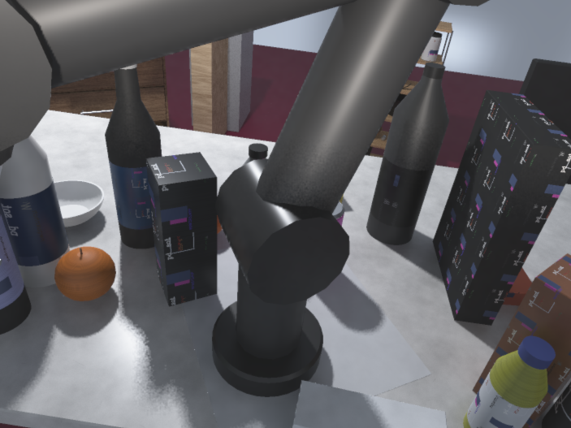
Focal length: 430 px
How far back from the lens is the block at (366, 425)? (in inches) -> About 17.9 inches.
how far away is the box at (561, 321) from the camera in this shot
(in inches) -> About 16.6 inches.
The surface at (457, 221) is further than the surface at (528, 368) by how much? (in inches) -> About 10.5 inches.
Find the depth of the surface at (523, 372). (in inches) -> About 16.5 inches.
Of the surface at (514, 343) and the surface at (413, 373), is the latter farther from the camera? Answer yes or no. -> Yes.
The surface at (255, 408) or the surface at (389, 201): which one is nearer the camera? -> The surface at (255, 408).
Kindly provide the distance between the block at (366, 425) and the box at (561, 321). (in inches) -> About 8.8 inches.
